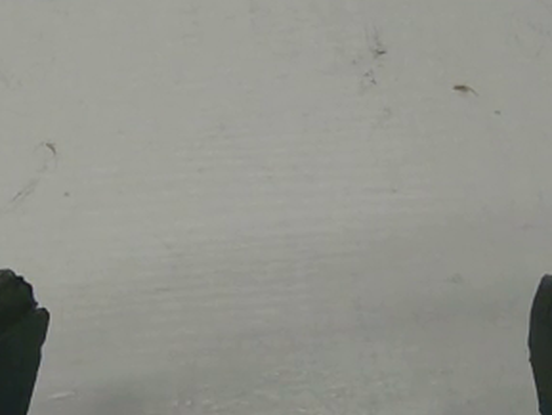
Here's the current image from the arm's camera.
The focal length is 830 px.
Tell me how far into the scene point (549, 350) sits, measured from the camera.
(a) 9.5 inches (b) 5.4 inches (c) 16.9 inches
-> b
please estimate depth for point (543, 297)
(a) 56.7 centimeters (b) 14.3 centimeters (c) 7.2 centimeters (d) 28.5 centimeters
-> b
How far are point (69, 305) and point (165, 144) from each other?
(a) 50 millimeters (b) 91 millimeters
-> a
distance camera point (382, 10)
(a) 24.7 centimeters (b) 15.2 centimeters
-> a
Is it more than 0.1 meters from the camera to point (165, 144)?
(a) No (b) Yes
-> b
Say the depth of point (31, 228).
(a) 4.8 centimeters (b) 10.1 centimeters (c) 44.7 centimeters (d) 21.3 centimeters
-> d
